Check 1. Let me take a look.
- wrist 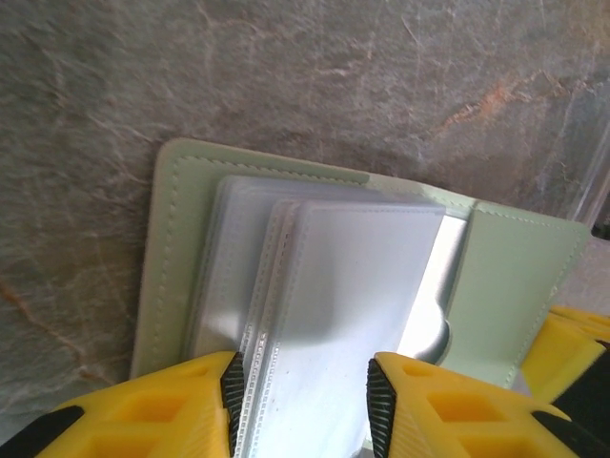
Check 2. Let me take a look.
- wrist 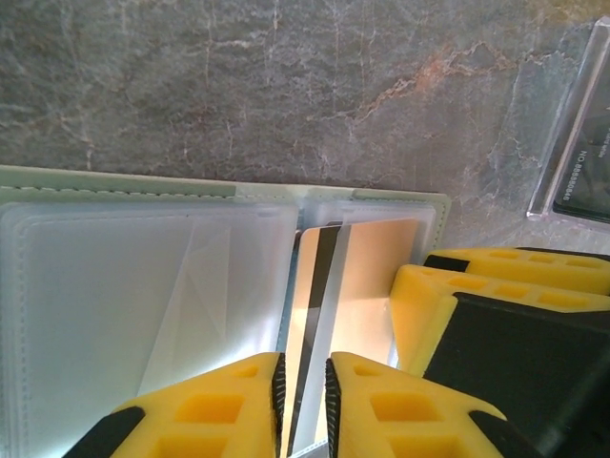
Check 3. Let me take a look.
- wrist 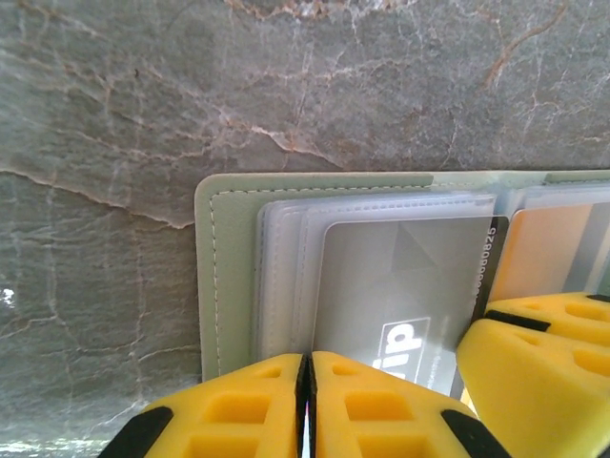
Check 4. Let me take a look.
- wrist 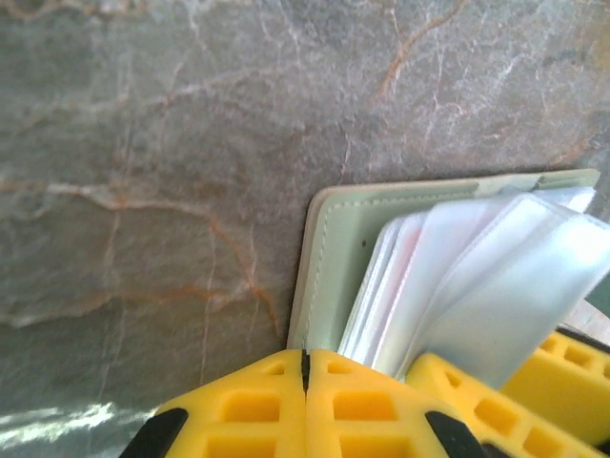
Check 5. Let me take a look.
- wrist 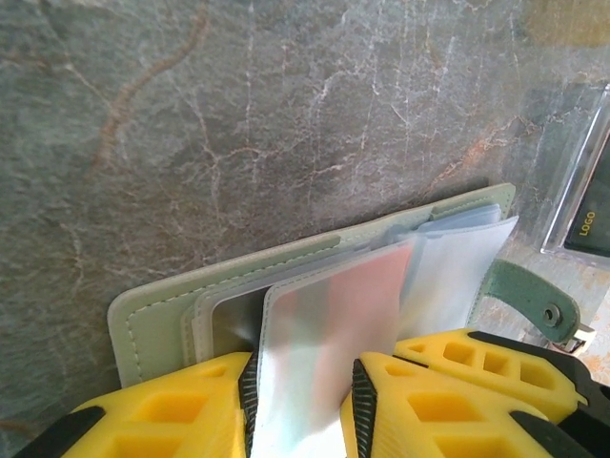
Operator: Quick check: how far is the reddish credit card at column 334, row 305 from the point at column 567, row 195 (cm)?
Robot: 20.5 centimeters.
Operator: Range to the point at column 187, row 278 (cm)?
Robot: 7.9 centimeters.
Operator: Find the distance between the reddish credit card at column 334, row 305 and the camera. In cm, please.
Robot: 9.9 centimeters.
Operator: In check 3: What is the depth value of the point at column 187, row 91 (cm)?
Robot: 7.0 centimeters.
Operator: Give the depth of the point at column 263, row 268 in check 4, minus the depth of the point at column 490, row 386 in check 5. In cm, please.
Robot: -4.0 centimeters.
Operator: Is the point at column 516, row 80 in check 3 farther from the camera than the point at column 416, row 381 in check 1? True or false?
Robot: True.
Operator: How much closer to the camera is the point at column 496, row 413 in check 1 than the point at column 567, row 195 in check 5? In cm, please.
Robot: 16.4 centimeters.
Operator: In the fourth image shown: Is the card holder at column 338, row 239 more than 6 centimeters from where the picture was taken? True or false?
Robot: True.
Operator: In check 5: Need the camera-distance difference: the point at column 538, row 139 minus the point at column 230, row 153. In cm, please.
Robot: 9.7 centimeters.
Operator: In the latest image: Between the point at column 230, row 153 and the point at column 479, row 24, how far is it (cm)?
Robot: 9.1 centimeters.
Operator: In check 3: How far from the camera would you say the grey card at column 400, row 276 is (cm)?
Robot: 9.6 centimeters.
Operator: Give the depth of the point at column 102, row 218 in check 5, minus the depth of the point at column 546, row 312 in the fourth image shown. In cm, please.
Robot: -5.9 centimeters.
